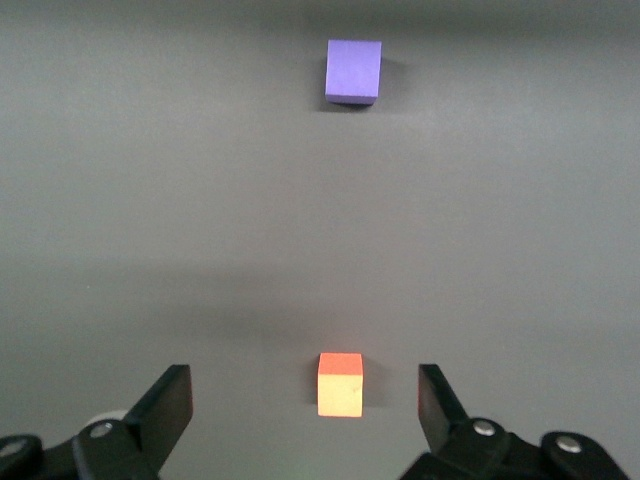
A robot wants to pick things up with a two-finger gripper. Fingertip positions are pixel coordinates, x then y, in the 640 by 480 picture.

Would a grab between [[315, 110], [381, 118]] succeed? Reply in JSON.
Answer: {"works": false, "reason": "slips"}

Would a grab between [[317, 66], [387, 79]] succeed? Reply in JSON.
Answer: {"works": true}

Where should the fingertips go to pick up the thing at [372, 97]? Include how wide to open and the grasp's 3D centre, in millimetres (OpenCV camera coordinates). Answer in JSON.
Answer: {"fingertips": [[319, 74], [385, 77]], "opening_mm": 81, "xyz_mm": [36, -202, 469]}

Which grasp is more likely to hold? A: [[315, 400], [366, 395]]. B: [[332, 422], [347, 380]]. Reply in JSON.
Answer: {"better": "A", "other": "finger_hits_object"}

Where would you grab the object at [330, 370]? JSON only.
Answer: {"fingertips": [[312, 382], [368, 383]]}

